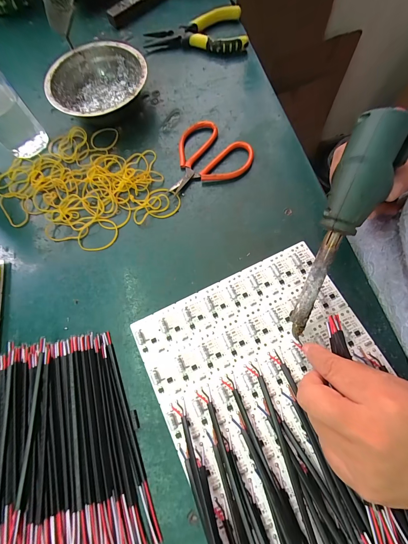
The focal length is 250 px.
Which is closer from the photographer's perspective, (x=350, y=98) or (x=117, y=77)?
(x=117, y=77)

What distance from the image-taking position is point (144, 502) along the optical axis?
206 millimetres

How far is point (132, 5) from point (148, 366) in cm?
51.6

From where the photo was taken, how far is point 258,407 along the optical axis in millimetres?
224

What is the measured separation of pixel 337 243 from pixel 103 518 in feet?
0.933

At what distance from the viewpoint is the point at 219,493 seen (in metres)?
0.206

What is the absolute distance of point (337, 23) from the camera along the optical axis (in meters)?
0.608

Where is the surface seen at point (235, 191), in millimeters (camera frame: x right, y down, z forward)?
(38, -96, 299)

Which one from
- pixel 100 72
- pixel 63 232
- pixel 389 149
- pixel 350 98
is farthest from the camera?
pixel 350 98

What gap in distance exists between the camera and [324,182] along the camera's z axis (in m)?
0.939

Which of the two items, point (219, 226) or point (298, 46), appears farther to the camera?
point (298, 46)

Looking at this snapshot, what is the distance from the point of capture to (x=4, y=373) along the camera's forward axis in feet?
0.777

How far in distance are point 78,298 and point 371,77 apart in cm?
105.6

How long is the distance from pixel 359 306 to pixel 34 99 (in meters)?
0.499

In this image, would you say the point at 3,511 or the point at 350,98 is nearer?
the point at 3,511

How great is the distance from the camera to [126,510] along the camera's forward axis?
0.660 ft

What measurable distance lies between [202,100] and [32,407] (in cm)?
40.8

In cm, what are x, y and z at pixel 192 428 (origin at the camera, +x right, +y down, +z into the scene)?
(-1.0, 13.9, 22.2)

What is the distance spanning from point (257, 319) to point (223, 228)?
0.357ft

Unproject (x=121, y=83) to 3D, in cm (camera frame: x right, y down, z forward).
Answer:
(-11.5, -26.2, 34.7)

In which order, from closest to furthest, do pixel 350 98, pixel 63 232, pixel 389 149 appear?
1. pixel 389 149
2. pixel 63 232
3. pixel 350 98

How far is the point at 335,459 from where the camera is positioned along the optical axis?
0.574 feet

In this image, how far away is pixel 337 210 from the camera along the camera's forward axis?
191 mm
